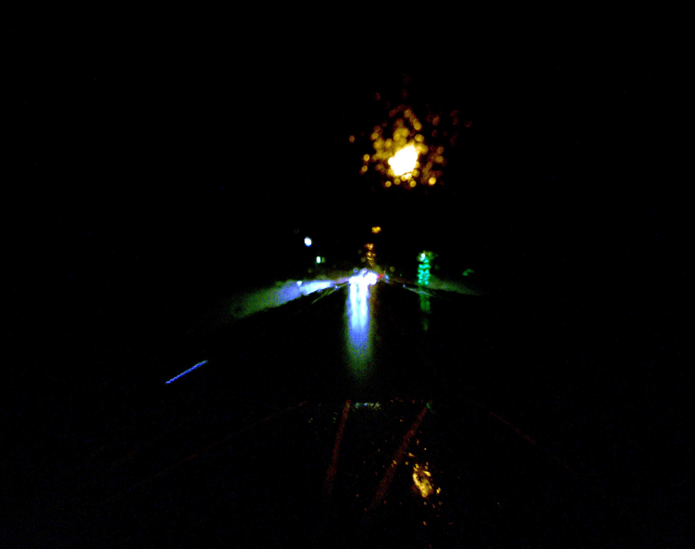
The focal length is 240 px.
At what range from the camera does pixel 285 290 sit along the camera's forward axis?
1322 cm

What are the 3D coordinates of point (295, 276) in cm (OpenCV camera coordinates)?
(-342, -2, 1565)

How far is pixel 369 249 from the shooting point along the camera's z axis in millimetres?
32768

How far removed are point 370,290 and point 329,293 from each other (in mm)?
4065

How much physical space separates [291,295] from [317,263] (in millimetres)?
9811

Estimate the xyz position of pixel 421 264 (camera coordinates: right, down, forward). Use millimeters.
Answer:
(7547, -1338, 25511)

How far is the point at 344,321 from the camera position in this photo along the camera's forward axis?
8731mm

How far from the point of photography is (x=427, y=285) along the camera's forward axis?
906 inches

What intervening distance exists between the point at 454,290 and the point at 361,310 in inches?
316

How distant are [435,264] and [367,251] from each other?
1726 cm

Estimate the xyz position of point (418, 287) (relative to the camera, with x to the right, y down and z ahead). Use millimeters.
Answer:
(6394, 972, 22505)

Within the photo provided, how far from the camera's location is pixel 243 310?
8.18 meters

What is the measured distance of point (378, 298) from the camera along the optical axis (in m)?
15.7

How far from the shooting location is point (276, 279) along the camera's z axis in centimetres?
1192

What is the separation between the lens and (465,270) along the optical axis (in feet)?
48.1

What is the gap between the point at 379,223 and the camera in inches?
641
